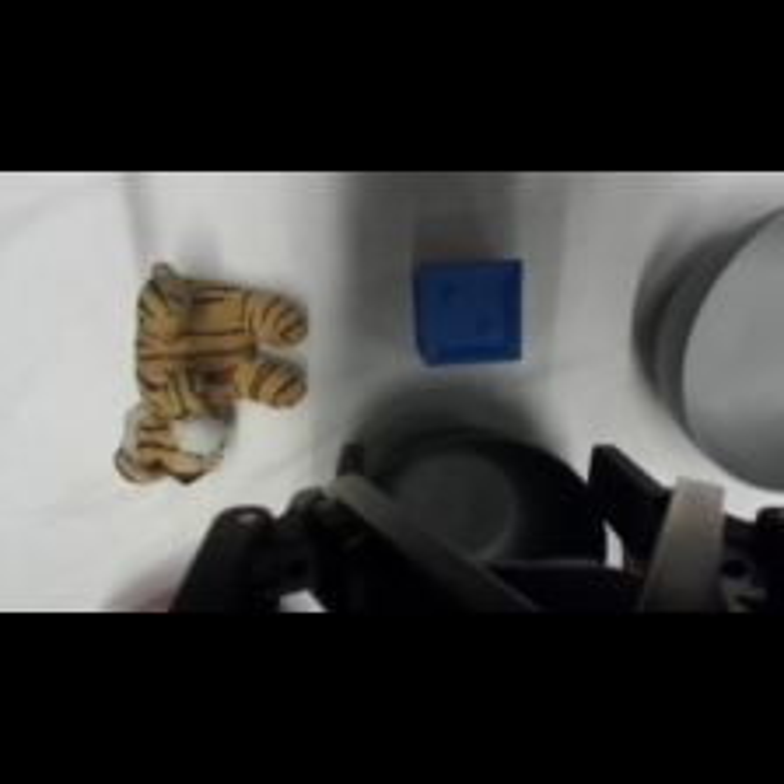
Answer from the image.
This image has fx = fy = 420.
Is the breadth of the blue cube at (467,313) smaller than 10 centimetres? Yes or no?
Yes.

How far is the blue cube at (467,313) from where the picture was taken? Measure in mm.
235 millimetres.

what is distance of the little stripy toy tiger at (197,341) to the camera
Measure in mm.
239 millimetres.

